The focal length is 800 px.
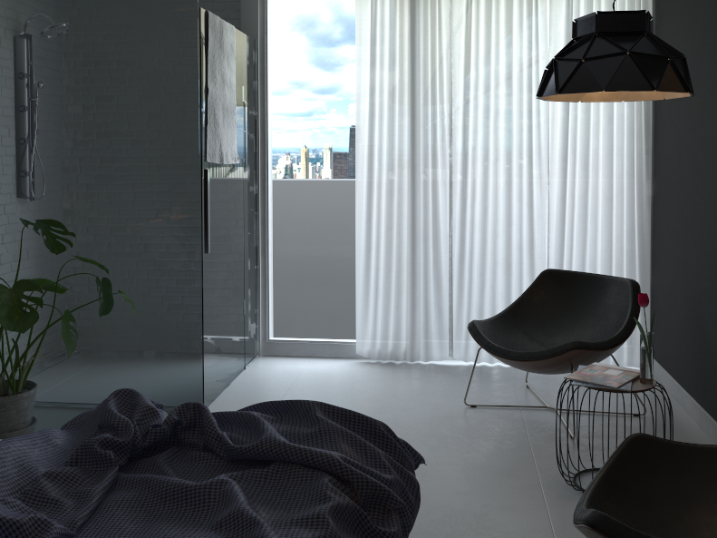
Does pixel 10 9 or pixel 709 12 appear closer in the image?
pixel 709 12

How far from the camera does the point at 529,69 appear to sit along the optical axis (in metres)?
4.88

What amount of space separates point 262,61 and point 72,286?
193 cm

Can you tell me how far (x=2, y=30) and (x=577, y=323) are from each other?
11.4 ft

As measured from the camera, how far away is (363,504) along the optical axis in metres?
1.94

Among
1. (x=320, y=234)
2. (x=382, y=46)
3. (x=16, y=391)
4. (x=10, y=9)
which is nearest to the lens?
(x=16, y=391)

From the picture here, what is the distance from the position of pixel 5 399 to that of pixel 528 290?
2.76m

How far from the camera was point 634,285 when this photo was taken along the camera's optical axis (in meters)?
4.19

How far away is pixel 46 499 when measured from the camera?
1.94 meters

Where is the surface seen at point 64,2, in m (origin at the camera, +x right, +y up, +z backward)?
(-1.54, 1.39, -4.06)

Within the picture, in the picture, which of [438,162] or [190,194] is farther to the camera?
[438,162]

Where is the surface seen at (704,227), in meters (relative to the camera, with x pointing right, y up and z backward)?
(1.69, 0.21, -3.92)

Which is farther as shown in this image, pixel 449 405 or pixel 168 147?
pixel 449 405

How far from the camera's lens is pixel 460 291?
5.13 meters

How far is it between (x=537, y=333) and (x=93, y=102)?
106 inches

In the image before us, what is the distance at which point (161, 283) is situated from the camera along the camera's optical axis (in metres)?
4.21

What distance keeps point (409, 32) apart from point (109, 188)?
2125 mm

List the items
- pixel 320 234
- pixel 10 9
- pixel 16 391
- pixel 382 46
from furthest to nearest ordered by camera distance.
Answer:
pixel 320 234 → pixel 382 46 → pixel 10 9 → pixel 16 391

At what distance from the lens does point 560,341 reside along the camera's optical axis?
4.40m

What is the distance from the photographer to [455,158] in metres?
5.06

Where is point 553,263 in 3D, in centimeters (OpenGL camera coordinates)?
(123, 4, -509)

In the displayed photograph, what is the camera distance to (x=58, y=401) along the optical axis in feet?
14.3

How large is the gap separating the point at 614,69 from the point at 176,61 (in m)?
2.23
